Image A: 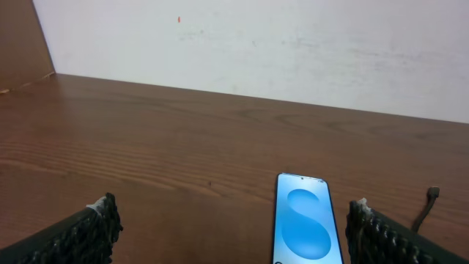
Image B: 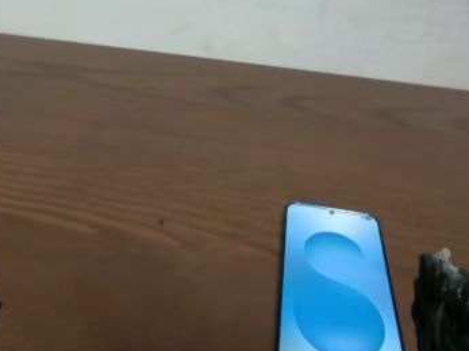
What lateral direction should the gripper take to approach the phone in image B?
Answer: right
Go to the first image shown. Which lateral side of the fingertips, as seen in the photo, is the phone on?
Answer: right
